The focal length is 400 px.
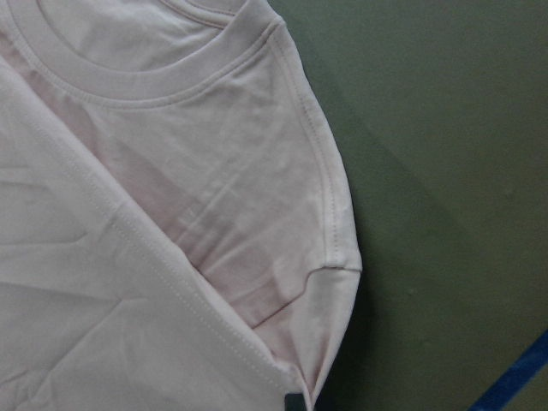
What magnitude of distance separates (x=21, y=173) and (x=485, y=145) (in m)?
0.244

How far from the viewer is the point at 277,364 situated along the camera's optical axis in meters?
0.169

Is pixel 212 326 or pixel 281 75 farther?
pixel 281 75

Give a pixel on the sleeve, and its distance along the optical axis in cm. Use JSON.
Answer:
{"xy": [335, 265], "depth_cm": 18.4}

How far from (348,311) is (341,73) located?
0.386 feet

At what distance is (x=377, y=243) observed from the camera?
194 mm

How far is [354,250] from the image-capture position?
18.6 cm

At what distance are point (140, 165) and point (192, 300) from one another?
0.078 m

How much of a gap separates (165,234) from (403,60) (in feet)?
0.495

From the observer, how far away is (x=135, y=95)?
215 mm

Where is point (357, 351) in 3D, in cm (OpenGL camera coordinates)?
(4.0, -7.1, -19.1)

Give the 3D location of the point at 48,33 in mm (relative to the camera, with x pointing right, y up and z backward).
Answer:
(-129, 97, -224)

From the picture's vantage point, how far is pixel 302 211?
0.652 ft

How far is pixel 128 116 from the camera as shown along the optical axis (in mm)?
215

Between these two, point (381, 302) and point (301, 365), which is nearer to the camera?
point (301, 365)

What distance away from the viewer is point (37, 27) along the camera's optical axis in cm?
22.6

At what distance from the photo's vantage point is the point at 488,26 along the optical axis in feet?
0.643

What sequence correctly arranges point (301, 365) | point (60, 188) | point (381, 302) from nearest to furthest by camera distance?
1. point (301, 365)
2. point (381, 302)
3. point (60, 188)
